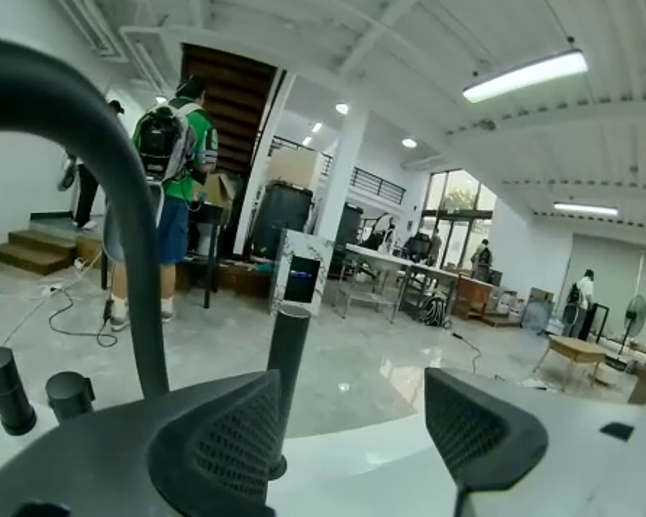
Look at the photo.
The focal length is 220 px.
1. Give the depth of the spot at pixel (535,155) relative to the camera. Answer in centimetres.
218.8
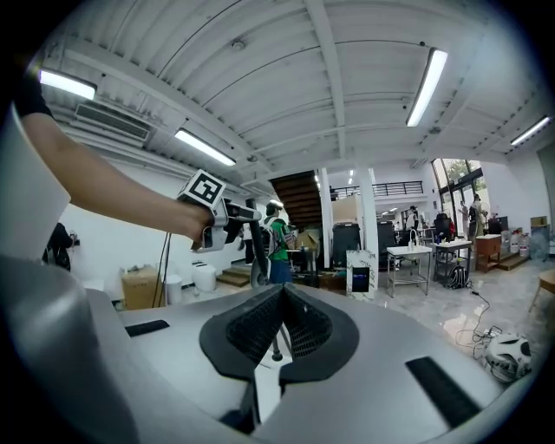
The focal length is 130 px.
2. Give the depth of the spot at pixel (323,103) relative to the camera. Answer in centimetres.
140.2
